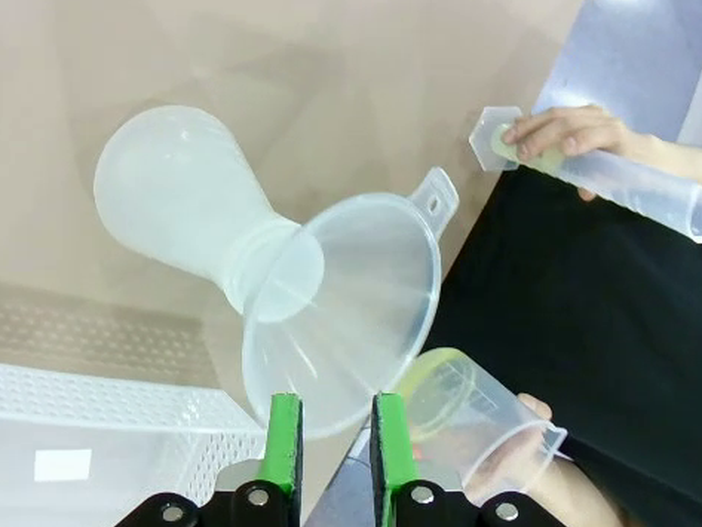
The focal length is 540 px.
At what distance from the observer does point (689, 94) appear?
108.99 inches

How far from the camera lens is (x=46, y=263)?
324 millimetres

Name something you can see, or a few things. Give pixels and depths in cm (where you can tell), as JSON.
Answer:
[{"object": "pale yellow solutions", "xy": [435, 389]}, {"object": "tall graduated cylinder", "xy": [616, 174], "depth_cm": 38.7}, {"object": "frosted conical flask", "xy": [171, 202], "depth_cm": 26.7}, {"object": "clear funnel", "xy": [349, 297]}, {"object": "clear beaker", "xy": [472, 419]}]

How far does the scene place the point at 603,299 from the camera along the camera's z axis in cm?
48.8

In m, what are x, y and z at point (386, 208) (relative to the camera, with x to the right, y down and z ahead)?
(0.013, -0.020, 0.197)

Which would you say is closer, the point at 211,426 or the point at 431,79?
the point at 211,426

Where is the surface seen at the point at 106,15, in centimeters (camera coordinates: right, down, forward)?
(-14.7, -15.4, 28.4)

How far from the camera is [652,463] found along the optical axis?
42.4 centimetres

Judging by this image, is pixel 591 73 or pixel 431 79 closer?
pixel 431 79

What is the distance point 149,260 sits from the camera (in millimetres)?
372

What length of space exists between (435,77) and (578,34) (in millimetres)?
1845

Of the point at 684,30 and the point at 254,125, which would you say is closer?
the point at 254,125

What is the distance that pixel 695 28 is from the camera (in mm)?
2538

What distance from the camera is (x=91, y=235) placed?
0.337m

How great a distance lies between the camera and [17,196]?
296 mm

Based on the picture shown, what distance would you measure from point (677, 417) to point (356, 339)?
356 millimetres

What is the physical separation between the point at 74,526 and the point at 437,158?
0.492 m

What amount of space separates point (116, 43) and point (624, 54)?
250.0 cm
